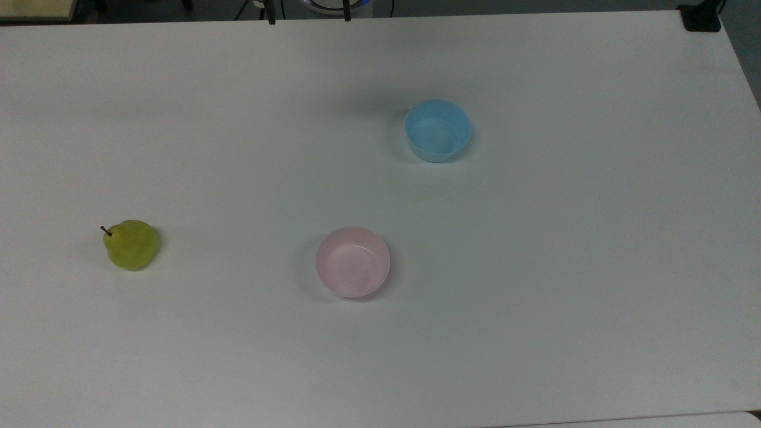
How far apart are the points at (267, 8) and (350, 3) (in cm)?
9.8
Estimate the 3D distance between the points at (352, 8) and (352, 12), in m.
0.005
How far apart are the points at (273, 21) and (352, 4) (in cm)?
9.9
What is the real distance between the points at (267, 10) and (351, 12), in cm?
10.0
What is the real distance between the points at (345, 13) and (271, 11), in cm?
8.8
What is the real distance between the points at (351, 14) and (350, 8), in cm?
1.0
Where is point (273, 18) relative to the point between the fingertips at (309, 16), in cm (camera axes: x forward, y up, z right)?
-0.8, -0.4, -4.3
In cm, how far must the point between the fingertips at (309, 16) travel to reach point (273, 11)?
4.4
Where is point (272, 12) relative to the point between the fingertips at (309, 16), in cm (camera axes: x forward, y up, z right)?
-1.2, 0.1, -4.3
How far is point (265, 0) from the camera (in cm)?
61.9
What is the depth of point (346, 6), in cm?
62.8
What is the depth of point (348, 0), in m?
0.626
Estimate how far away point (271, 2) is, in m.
0.640
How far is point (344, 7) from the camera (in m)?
0.629
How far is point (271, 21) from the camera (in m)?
0.644
